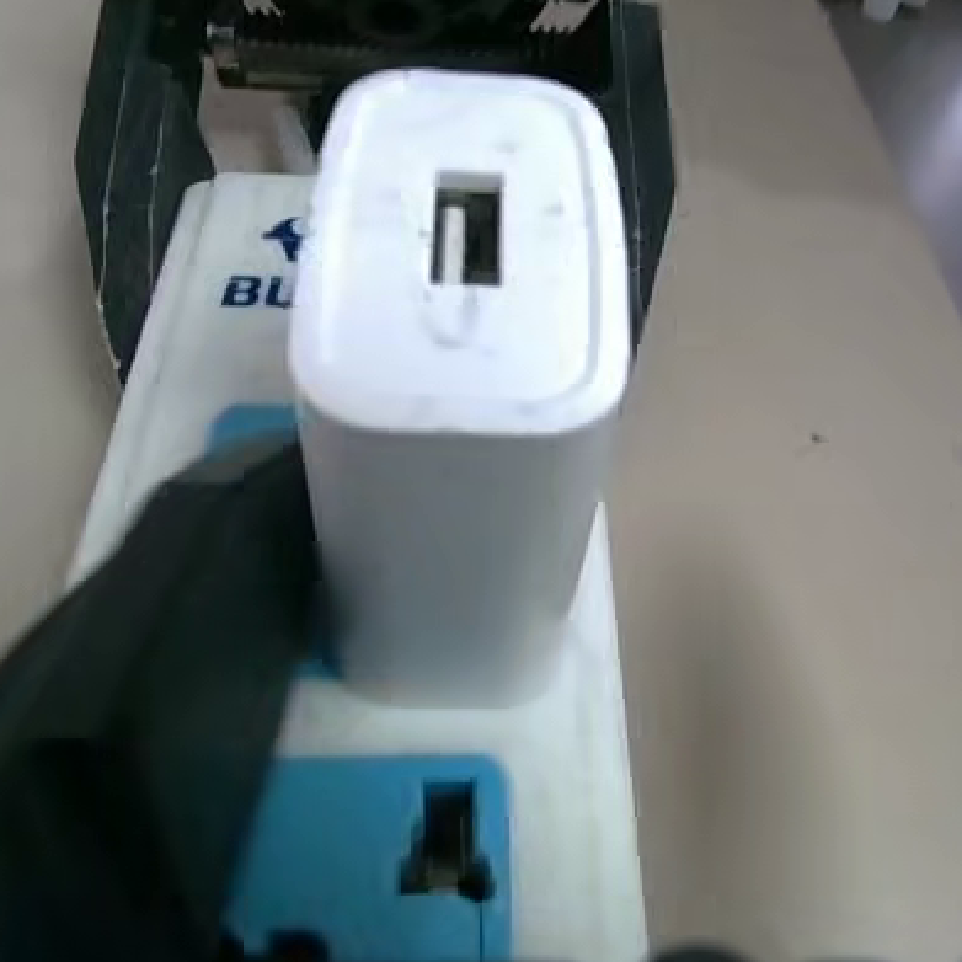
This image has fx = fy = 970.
the white charger at (463, 274) tip-to-tip length: 61 millimetres.
the white charger at (463, 274) physical width: 25 millimetres.
